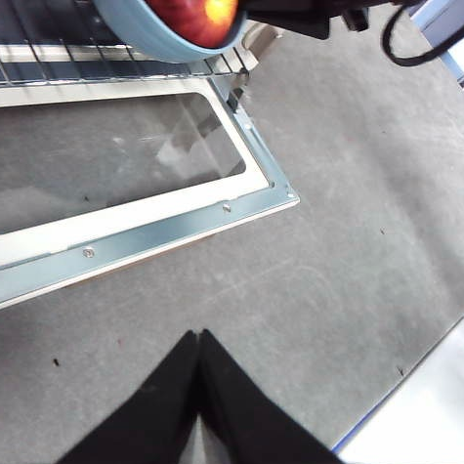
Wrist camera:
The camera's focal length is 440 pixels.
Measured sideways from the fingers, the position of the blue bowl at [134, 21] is 4.2 centimeters to the left.
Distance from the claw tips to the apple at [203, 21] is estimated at 24.9 centimeters.
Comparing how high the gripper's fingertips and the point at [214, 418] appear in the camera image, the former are higher.
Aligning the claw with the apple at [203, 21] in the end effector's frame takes 0.2 centimeters to the right and 10.1 centimeters up.
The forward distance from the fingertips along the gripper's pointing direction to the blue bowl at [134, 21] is 20.4 centimeters.
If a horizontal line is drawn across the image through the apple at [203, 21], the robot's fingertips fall below it.
